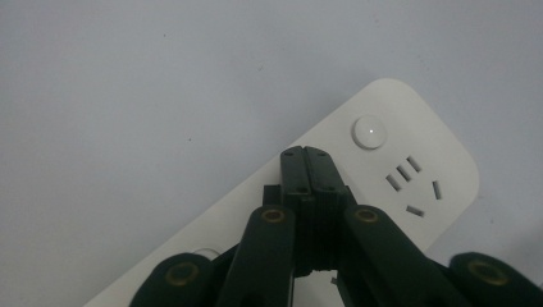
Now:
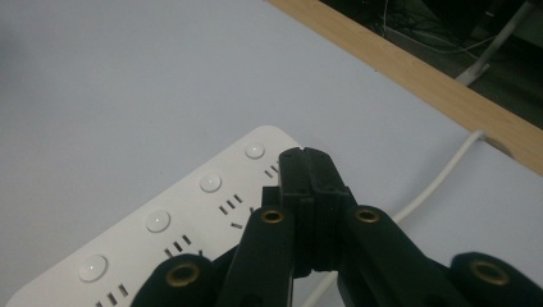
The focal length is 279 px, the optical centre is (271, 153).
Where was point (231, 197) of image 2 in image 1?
hidden
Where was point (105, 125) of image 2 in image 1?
[92, 39]
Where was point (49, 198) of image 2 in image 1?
[12, 176]
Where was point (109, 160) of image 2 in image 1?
[106, 110]
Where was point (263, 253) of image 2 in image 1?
on the gripper
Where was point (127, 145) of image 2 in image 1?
[134, 82]
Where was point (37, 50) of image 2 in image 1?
out of view
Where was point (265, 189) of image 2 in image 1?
on the gripper
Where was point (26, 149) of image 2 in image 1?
out of view
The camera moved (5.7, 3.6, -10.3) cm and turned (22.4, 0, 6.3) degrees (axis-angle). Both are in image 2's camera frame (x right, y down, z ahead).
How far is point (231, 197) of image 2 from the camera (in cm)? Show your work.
Match in image 1: hidden, so can't triangulate
Estimated depth ~ 19.7 cm
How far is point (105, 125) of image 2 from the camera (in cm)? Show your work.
Match in image 1: (92, 39)
Lens distortion: small
Corrected for the turn = (92, 39) rotated by (-22.4, 0, -6.3) degrees = (98, 172)
Shift in y = 172 - 125 = 47 px
Pixels from centre = 172 - 153 = 19 px
Depth = (focal length * move down - pixels from centre * move ahead) / shift = (279 * 3.6 - 19 * (-10.3)) / 47 = (1004.4 - (-195.7)) / 47 = 1200.1 / 47 = 25.5 cm
